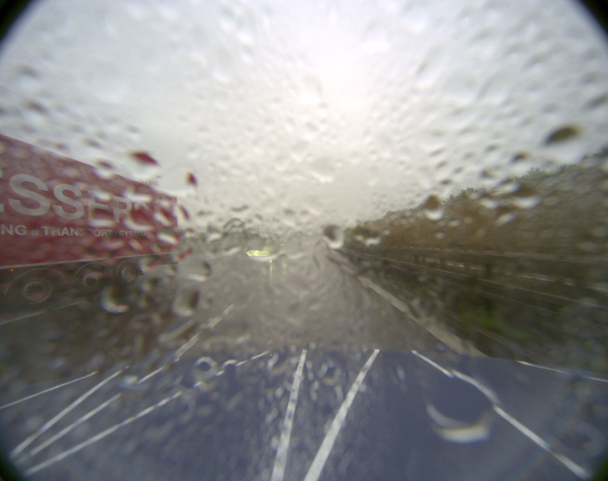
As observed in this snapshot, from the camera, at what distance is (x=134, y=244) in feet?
26.3

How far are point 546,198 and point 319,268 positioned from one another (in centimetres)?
917

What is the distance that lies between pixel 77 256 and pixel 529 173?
1829 inches

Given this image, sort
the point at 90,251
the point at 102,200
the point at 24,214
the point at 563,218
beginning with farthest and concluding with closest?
the point at 102,200
the point at 90,251
the point at 24,214
the point at 563,218

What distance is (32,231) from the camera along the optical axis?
508 centimetres

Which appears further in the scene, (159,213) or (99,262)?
(159,213)

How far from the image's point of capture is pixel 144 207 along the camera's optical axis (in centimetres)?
860

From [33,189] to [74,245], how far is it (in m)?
1.58

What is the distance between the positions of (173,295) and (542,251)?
9338 mm

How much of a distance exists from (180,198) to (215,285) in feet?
17.9

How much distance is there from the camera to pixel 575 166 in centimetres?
2905

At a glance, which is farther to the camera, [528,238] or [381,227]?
[381,227]

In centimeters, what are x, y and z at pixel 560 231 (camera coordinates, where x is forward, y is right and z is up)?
(345, 413, 18)

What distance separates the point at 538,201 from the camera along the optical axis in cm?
352

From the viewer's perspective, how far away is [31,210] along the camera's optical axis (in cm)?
507

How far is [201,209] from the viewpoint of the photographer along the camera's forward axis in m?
13.2

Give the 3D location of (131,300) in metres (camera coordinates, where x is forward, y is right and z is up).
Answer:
(6.23, -5.06, -1.69)

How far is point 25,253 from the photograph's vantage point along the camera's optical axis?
4999 mm

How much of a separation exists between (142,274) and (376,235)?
10.7 metres

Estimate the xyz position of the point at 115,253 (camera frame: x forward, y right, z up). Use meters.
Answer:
(7.26, -6.45, -0.35)

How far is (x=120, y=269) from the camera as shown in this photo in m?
7.26

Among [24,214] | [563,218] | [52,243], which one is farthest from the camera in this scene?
[52,243]

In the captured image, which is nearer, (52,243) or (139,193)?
(52,243)
